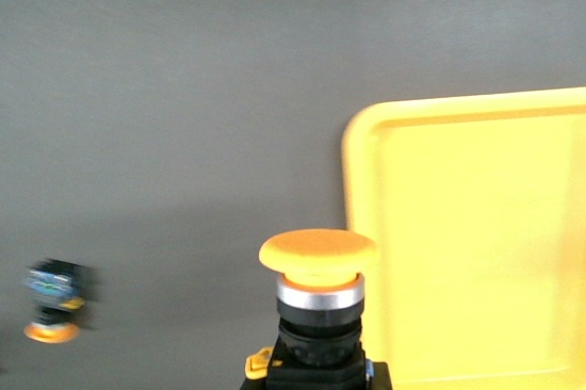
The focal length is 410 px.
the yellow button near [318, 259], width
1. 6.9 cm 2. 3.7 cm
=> 2.
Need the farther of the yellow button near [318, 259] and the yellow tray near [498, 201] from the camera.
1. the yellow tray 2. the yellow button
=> 1.
